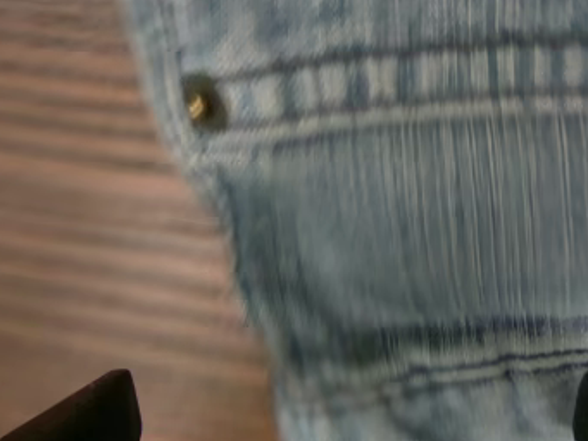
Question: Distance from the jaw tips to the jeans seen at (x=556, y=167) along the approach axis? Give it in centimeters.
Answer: 1.3

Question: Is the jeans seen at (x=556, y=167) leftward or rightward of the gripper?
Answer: right

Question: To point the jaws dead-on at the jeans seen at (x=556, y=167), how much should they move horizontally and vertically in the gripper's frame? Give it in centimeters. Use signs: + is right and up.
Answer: (3.0, 3.7)

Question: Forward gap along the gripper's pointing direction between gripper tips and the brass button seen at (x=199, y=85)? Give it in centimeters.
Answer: 2.2

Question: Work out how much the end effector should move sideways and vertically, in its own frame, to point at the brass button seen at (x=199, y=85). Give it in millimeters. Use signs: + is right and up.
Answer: (-29, 49)

